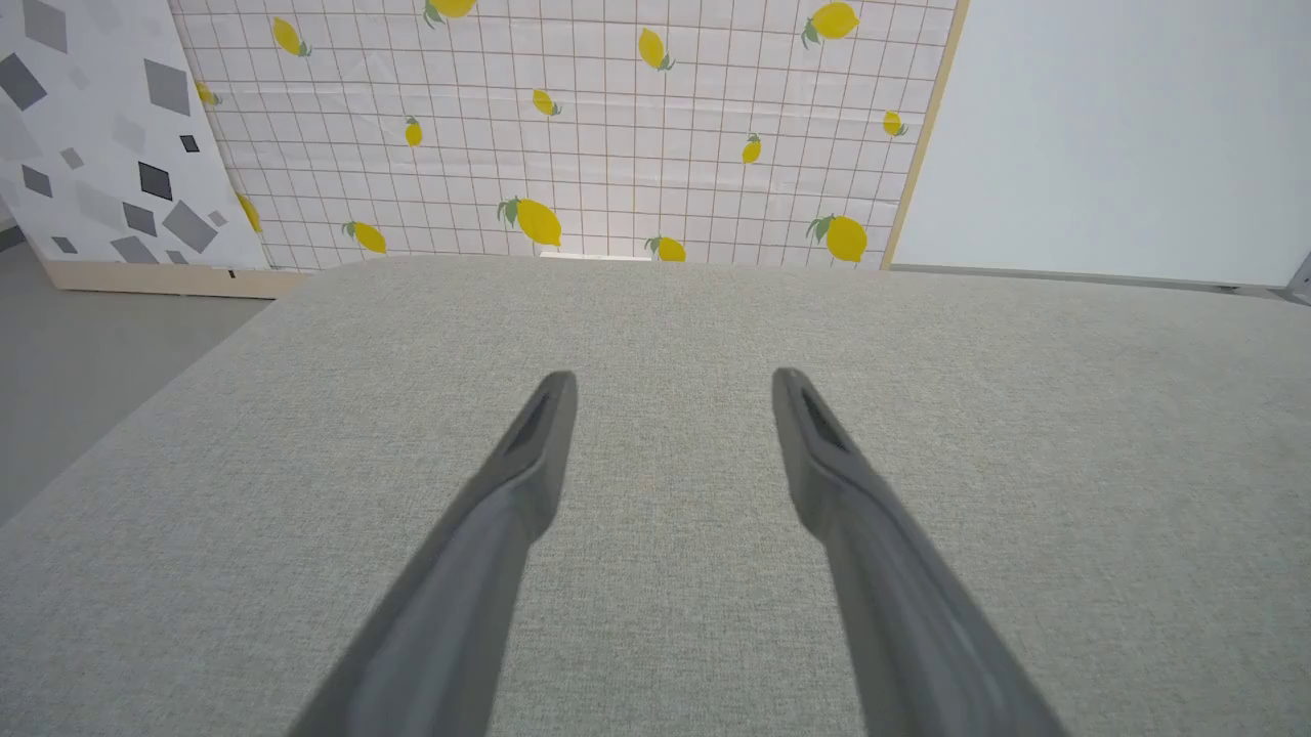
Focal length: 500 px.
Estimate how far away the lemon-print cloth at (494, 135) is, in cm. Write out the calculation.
True span ~ 115.4 cm
Opposite edges: (216, 135), (921, 135)
Apparent span = 921 - 216 = 705 px
Depth = focal length * true span / apparent span = 500 * 115.4 / 705 = 81.8 cm
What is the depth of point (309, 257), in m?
0.940
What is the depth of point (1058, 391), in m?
0.305
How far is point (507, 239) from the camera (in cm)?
91.0
